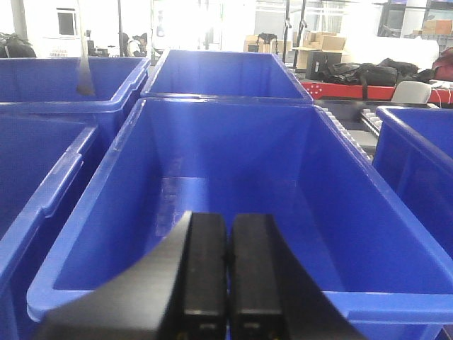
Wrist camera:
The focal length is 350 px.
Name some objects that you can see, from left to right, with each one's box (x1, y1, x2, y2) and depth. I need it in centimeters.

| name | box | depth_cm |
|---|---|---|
| blue plastic bin | [0, 115, 103, 340] | 55.9 |
| blue plastic bin | [0, 57, 150, 150] | 84.4 |
| blue plastic bin | [28, 98, 453, 340] | 39.5 |
| blue plastic bin | [142, 50, 313, 103] | 109.3 |
| black bag | [320, 63, 360, 85] | 269.7 |
| black bag | [356, 64, 398, 100] | 268.0 |
| blue plastic bin | [374, 108, 453, 257] | 55.9 |
| white chair | [391, 81, 432, 103] | 245.7 |

